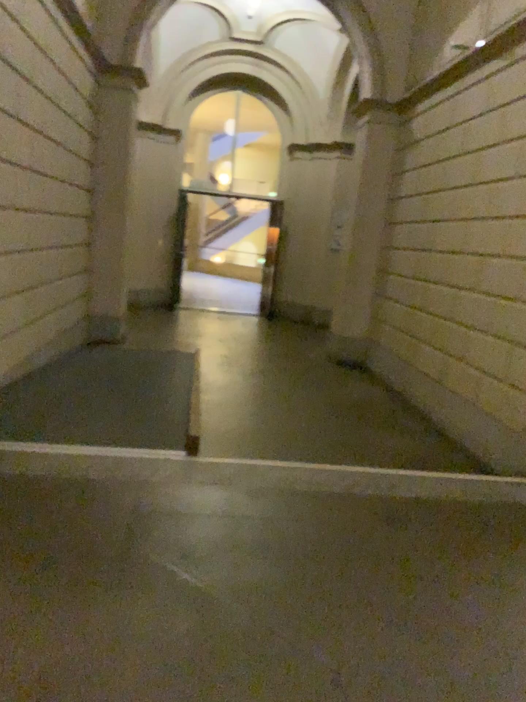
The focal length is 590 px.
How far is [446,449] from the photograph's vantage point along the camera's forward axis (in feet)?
14.6

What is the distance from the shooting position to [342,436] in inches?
179

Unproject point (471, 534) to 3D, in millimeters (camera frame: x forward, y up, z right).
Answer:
(2291, -744, 814)

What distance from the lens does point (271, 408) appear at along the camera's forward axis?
4.99m

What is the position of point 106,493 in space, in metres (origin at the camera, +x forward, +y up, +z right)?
(2.30, -0.59, -0.61)

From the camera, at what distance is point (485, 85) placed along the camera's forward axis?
460 centimetres

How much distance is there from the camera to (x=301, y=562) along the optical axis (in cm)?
196

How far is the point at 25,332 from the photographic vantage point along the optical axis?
425 centimetres

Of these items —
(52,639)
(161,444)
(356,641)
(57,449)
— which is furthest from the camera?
(161,444)

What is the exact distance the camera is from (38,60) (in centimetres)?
411

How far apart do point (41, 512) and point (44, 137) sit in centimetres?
318

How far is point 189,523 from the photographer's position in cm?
213

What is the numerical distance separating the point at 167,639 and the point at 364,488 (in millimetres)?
1304

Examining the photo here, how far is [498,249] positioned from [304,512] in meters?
2.78

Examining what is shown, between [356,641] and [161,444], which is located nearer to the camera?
[356,641]

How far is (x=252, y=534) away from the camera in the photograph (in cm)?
210

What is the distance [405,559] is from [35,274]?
11.3 feet

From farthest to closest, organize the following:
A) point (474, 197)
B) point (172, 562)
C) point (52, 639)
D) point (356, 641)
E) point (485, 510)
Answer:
point (474, 197), point (485, 510), point (172, 562), point (356, 641), point (52, 639)

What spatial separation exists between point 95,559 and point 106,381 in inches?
101

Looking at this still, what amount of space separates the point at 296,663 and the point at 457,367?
3621 millimetres

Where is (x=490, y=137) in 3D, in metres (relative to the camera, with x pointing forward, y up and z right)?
(4.47, 1.56, 1.74)

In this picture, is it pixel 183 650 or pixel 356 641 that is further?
pixel 356 641
